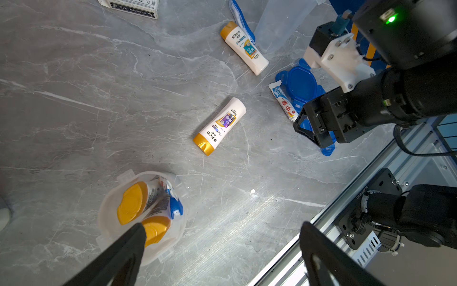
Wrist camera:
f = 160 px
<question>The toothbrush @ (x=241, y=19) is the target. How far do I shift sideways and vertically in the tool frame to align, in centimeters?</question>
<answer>Right 4.1 centimeters; up 15.3 centimeters.</answer>
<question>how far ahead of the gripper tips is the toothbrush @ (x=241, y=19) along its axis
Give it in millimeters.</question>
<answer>Around 376 millimeters.</answer>
